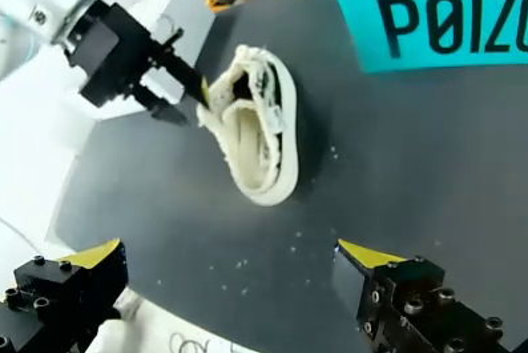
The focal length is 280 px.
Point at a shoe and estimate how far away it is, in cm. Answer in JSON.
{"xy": [249, 117], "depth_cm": 38.2}
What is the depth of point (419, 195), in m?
0.257
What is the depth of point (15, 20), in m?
0.210
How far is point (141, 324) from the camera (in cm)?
126.2
